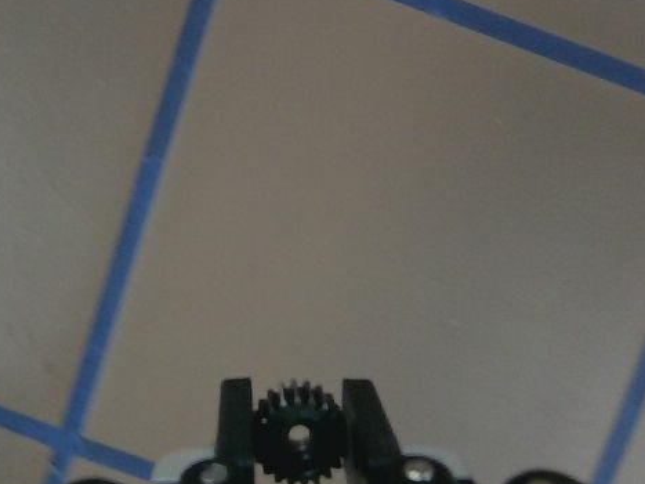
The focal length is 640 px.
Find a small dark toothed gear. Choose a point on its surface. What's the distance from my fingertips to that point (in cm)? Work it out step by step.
Where the fingertips would meet: at (297, 421), depth ~ 16.0 cm
Small dark toothed gear: at (297, 421), depth ~ 13.5 cm
Ahead = object depth - fingertip depth = 13.5 - 16.0 = -2.5 cm
Right of the fingertips ~ -0.2 cm
Down from the fingertips ~ -0.9 cm
Total distance = sqrt(ahead**2 + right**2 + down**2) = sqrt((-2.5)**2 + (-0.2)**2 + (-0.9)**2) = 2.7 cm
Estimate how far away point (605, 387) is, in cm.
29.2
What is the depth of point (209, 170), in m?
0.284
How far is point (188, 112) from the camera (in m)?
0.281
